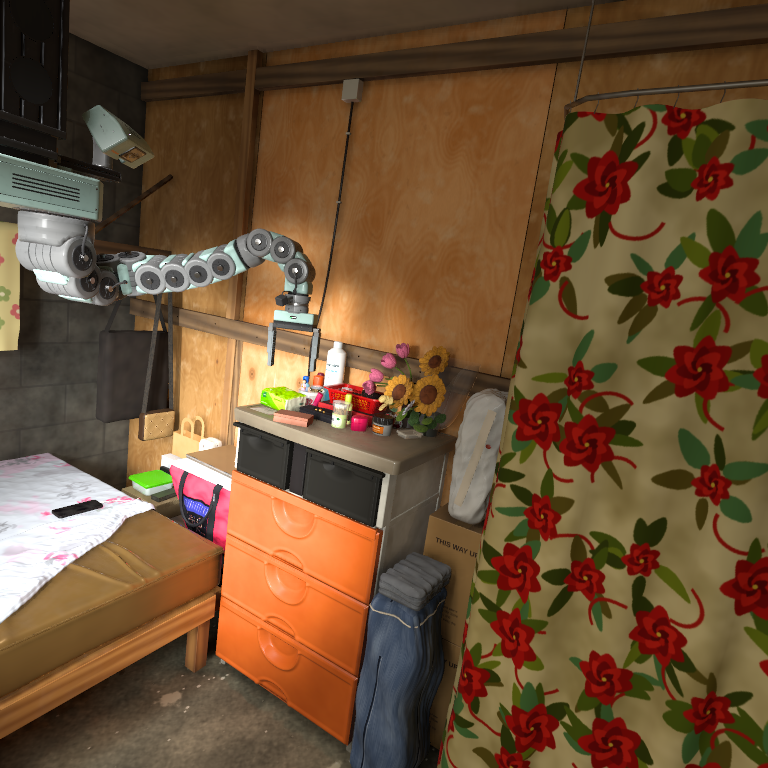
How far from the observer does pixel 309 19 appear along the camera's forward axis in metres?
1.836

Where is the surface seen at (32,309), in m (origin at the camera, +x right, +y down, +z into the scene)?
(-1.581, -0.335, 2.354)

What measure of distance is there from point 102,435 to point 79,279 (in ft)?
5.823

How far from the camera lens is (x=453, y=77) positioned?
5.748 ft

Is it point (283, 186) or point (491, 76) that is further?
point (283, 186)

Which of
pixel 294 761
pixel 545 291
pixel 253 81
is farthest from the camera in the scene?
pixel 253 81

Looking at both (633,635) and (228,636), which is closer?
(633,635)

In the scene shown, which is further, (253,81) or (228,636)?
(253,81)

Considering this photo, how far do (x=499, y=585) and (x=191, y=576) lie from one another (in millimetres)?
1098

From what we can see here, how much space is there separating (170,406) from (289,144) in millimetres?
1359

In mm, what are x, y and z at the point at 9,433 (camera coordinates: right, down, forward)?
(-1705, 225, 2383)

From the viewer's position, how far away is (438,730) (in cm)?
173.1

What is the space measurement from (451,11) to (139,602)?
2106 millimetres

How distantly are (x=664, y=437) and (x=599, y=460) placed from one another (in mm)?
140

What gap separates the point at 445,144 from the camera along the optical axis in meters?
1.786

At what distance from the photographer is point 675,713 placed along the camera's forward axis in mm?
1062

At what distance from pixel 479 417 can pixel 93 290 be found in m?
1.093

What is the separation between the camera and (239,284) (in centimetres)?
232.7

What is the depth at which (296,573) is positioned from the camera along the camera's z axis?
1690 mm

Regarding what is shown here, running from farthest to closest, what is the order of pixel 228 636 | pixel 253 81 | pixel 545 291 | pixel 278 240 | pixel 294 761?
pixel 253 81 → pixel 228 636 → pixel 294 761 → pixel 278 240 → pixel 545 291

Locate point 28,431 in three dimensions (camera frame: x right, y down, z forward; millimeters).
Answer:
(-1664, 222, 2450)

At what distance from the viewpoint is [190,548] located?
187.1cm

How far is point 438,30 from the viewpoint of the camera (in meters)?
1.766
